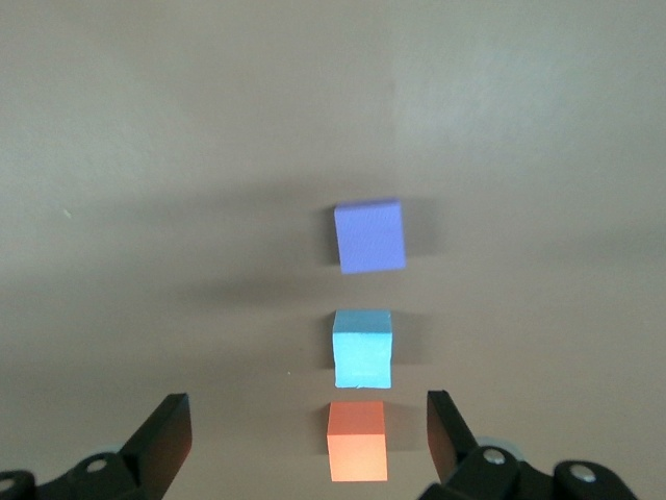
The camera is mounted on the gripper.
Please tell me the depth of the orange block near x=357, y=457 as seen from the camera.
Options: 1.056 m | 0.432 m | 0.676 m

0.432 m

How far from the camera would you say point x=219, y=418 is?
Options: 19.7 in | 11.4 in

19.7 in

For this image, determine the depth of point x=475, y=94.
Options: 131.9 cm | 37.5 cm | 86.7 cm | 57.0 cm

37.5 cm

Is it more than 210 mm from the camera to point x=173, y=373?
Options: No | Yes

Yes

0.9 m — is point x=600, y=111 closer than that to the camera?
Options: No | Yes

Yes

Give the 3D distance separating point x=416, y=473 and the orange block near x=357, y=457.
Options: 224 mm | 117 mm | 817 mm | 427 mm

117 mm

